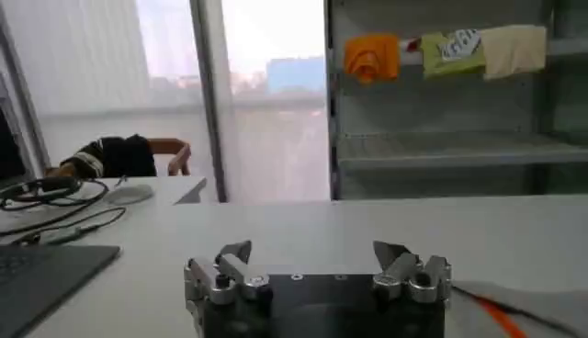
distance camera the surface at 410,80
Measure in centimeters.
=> 139.4
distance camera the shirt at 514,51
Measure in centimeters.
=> 98.3
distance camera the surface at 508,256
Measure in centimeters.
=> 39.6
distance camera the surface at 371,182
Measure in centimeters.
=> 151.7
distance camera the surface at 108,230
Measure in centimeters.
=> 55.4
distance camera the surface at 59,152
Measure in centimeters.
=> 201.7
